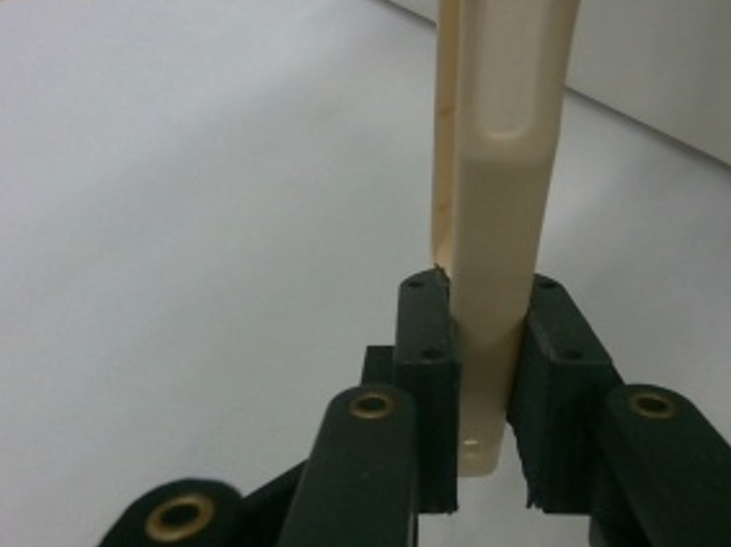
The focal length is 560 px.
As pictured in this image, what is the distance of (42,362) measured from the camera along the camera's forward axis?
0.641 ft

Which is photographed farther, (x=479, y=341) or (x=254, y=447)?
(x=254, y=447)

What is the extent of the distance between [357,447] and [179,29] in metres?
0.302

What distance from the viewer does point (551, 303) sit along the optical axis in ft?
0.298

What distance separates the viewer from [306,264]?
0.702 ft

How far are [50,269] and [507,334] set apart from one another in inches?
7.42

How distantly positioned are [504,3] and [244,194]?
188mm

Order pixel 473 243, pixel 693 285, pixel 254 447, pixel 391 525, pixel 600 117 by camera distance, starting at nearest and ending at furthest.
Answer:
pixel 391 525
pixel 473 243
pixel 254 447
pixel 693 285
pixel 600 117

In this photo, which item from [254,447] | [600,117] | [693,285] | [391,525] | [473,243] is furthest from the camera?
[600,117]

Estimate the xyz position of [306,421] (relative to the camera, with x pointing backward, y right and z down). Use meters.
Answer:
(-0.178, -0.018, 0.046)

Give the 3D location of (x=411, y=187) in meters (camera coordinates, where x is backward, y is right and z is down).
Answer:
(-0.235, 0.020, -0.036)

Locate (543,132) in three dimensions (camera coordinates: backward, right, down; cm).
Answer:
(-6.7, 2.2, -1.7)

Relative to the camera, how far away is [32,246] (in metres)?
0.224

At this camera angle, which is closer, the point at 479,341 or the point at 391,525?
the point at 391,525

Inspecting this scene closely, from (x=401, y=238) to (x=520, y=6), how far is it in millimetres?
160

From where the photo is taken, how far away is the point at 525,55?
62mm

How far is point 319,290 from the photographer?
0.207 metres

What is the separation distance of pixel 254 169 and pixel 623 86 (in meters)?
0.164

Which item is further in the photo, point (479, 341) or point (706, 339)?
point (706, 339)

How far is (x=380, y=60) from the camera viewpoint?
0.288 meters

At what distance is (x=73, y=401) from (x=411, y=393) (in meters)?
0.148

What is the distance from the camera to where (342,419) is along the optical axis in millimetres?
70

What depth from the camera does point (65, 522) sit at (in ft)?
0.540
